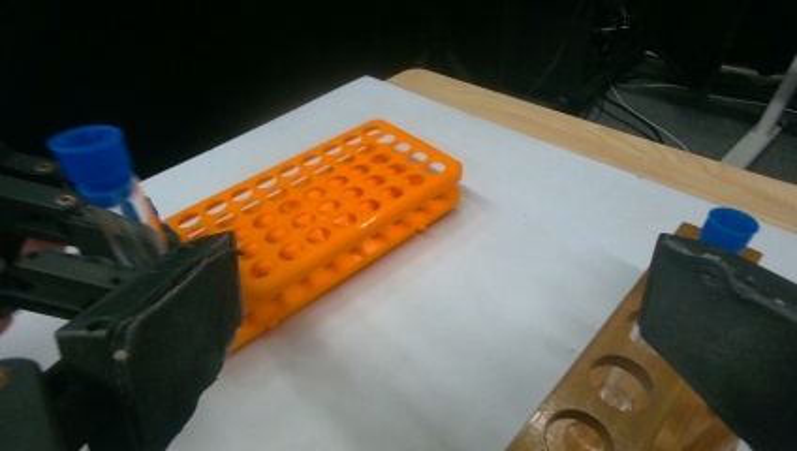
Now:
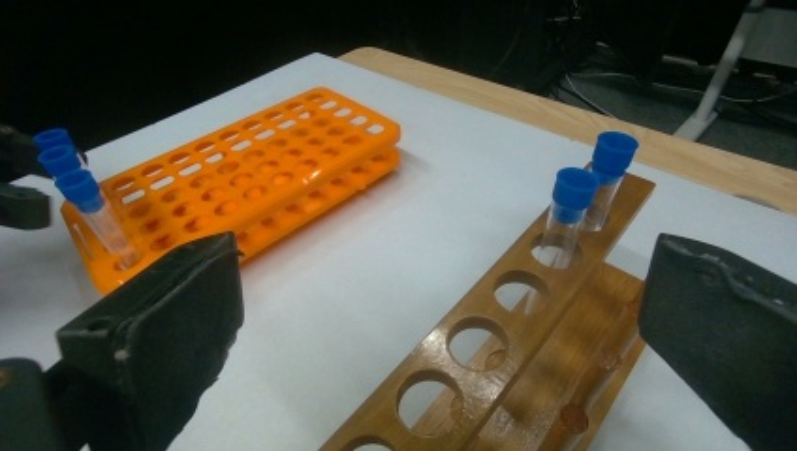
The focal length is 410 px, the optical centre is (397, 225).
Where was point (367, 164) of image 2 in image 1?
[428, 203]
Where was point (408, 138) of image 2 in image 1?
[467, 174]
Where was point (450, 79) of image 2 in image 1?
[503, 105]
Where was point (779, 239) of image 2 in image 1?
out of view
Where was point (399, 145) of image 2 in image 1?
[460, 183]
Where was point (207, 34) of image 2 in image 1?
[256, 53]
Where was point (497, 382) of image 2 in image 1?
out of view
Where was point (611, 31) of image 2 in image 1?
[662, 40]
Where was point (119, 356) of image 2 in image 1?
on the gripper
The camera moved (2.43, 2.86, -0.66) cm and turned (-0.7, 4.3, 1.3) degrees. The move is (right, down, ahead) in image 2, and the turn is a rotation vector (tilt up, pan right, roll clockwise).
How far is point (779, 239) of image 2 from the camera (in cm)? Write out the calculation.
Match in image 1: out of view, so can't triangulate
Estimated depth ≈ 28.6 cm
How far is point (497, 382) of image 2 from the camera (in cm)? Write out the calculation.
Match in image 1: out of view, so can't triangulate
Estimated depth ≈ 14.3 cm
